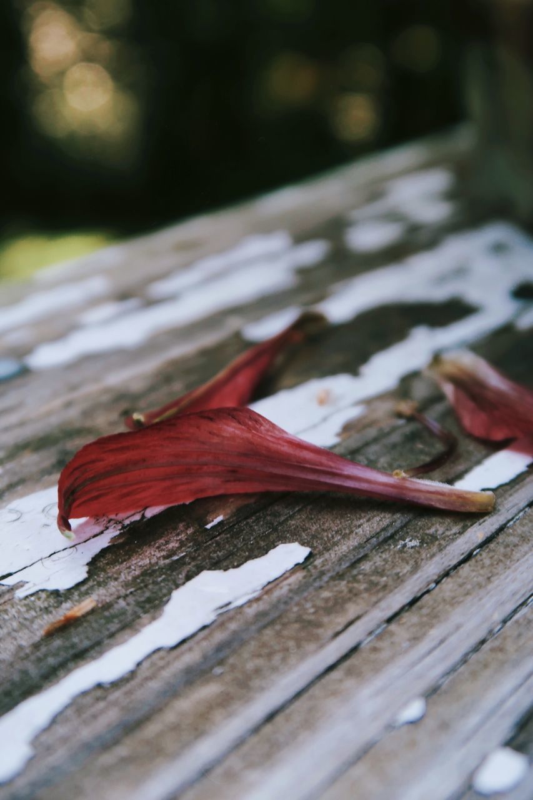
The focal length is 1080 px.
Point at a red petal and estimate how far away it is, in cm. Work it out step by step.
Location: (227, 469)
Edges: (67, 465), (493, 497)
Apparent size = sqrt((493 - 67)^2 + (497 - 465)^2) = 427 px
Real size ≈ 5.0 cm
Depth = focal length * real size / apparent size = 1080 * 5.0 / 427 = 12.6 cm
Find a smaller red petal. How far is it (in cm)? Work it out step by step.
Location: (233, 377)
Edges: (130, 430), (324, 320)
Apparent size = sqrt((324 - 130)^2 + (430 - 320)^2) = 223 px
Real size ≈ 3.1 cm
Depth = focal length * real size / apparent size = 1080 * 3.1 / 223 = 15.0 cm
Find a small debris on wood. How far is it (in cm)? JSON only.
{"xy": [70, 616], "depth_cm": 11.9}
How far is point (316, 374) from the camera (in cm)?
16.0
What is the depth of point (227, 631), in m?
0.116
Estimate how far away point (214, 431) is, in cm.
12.5
